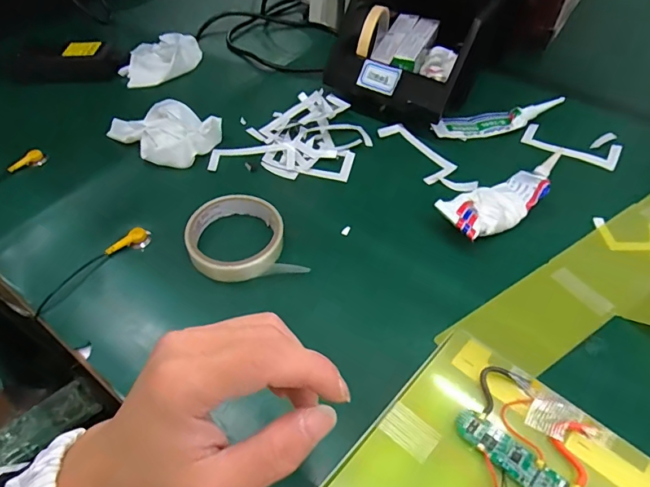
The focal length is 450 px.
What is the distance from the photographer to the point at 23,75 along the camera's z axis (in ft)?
2.413

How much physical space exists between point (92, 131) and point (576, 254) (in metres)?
0.555

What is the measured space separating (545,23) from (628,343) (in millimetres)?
467

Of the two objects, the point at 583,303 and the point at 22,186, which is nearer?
the point at 583,303

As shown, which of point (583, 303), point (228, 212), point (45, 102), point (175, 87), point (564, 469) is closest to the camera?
point (564, 469)

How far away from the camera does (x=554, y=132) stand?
56.0 cm

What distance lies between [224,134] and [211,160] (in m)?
0.050

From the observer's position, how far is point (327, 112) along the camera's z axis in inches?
22.05

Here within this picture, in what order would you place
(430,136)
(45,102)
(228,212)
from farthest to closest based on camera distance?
1. (45,102)
2. (430,136)
3. (228,212)

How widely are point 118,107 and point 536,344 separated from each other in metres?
0.557

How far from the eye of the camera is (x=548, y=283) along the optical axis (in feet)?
1.353

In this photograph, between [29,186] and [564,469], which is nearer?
[564,469]

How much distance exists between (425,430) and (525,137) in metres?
0.413

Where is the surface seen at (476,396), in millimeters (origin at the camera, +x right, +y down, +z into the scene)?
(87, 88, 266)

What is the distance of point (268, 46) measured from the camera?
69.4cm

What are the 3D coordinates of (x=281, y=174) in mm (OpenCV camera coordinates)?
(-48, -77, 492)

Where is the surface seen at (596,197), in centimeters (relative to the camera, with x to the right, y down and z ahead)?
(27.6, -4.7, 48.3)

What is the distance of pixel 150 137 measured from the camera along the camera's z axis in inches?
19.49

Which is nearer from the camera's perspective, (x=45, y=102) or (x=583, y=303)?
(x=583, y=303)

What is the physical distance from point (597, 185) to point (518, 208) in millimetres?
112

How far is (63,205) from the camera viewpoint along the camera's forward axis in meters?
0.442

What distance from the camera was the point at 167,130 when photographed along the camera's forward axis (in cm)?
49.3

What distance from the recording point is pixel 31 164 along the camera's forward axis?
493 mm
